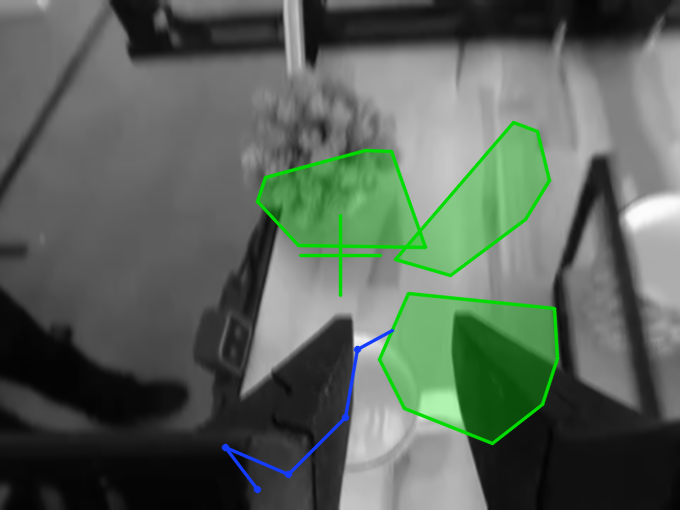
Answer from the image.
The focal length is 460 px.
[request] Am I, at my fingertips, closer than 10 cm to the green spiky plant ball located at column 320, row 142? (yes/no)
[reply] no
